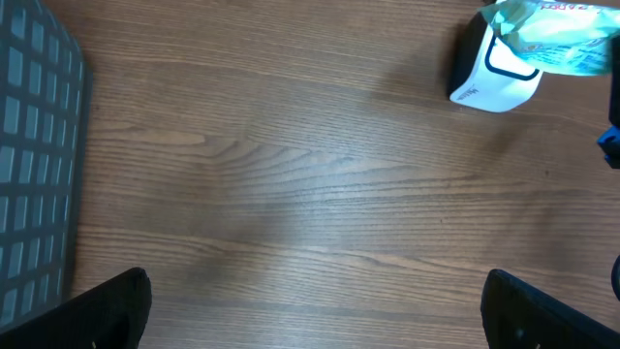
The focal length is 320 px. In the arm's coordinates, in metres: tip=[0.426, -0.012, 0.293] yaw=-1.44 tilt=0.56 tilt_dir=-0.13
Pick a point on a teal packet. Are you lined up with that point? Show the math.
Teal packet: pixel (556, 34)
Spot straight below the gripper: (271, 222)
Error right in the picture ≈ 0.211 m
Error up in the picture ≈ 0.158 m
Picture right, in the arm's axes = (cos(yaw), sin(yaw)) = (cos(-1.44), sin(-1.44)) = (0.130, -0.991)
Picture up, in the arm's axes = (-sin(yaw), cos(yaw)) = (0.991, 0.130)
Move = error right × picture right + error up × picture up = 0.211 × (0.130, -0.991) + 0.158 × (0.991, 0.130) = (0.184, -0.189) m
Goal = tip + move = (0.426, -0.012) + (0.184, -0.189) = (0.610, -0.201) m
Length of the move = √(0.184² + (-0.189)²) = 0.264 m
Lined up (within 0.02 m)? 0.264 ≥ 0.02, so no
